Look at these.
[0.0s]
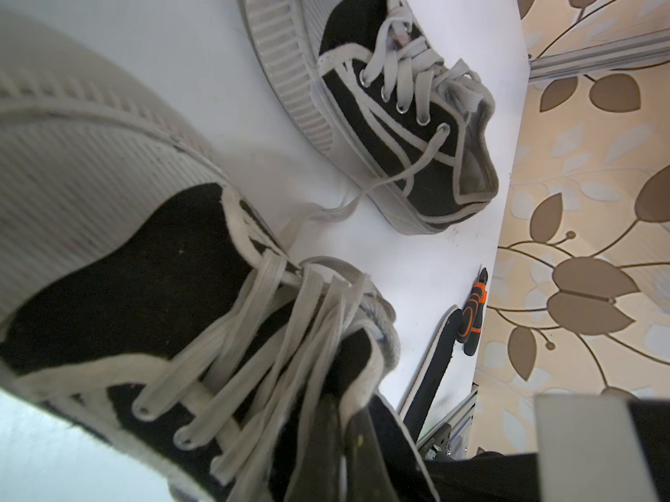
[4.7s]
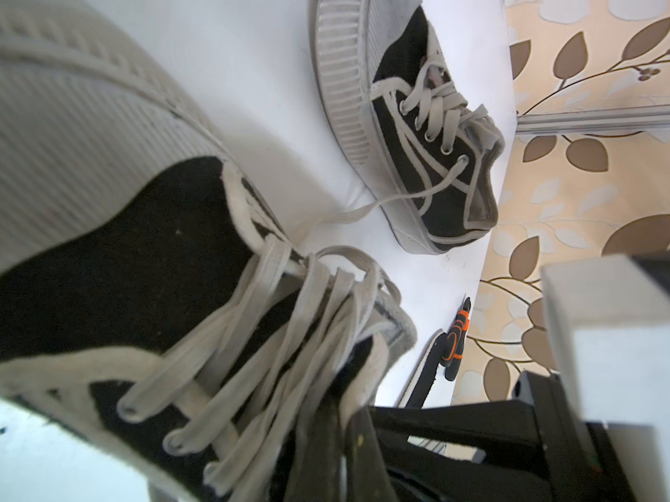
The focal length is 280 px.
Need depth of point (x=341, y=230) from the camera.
About 21.6 cm
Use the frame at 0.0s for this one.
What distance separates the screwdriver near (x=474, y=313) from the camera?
About 48.0 cm
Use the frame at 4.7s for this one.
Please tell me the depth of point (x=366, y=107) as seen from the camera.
About 16.4 cm
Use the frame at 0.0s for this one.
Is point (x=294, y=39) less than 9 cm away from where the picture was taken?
No
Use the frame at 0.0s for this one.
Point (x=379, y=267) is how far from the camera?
About 26.8 cm
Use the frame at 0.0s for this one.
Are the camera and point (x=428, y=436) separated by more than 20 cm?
Yes
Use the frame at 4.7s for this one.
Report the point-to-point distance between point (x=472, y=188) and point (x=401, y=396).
About 28.8 cm
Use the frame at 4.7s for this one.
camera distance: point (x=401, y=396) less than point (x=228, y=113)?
No
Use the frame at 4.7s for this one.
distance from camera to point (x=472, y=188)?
About 20.7 cm
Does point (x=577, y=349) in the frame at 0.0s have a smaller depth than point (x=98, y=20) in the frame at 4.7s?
No
